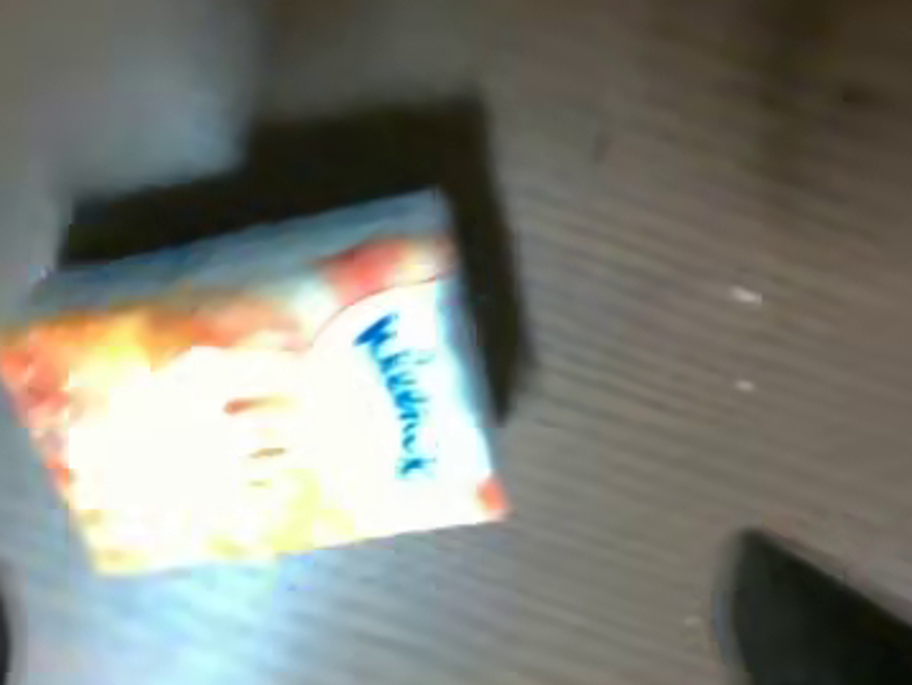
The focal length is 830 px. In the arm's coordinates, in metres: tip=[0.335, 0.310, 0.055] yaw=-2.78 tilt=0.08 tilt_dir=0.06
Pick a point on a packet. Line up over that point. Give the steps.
Packet: at (243, 378)
Going straight down, the gripper lands at: (365, 441)
Error right in the image ≈ -0.019 m
Error up in the image ≈ 0.010 m
Image right, in the arm's axes = (cos(yaw), sin(yaw)) = (cos(-2.78), sin(-2.78)) = (-0.935, -0.354)
Image up, in the arm's axes = (-sin(yaw), cos(yaw)) = (0.354, -0.935)
Move = error right · image right + error up · image up = -0.019 · (-0.935, -0.354) + 0.010 · (0.354, -0.935) = (0.021, -0.003) m
Goal = tip + move = (0.335, 0.310) + (0.021, -0.003) = (0.356, 0.307) m
Length of the move = √(0.021² + (-0.003)²) = 0.021 m
Lined up to begin with (within 0.02 m)? 0.021 ≥ 0.02, so no
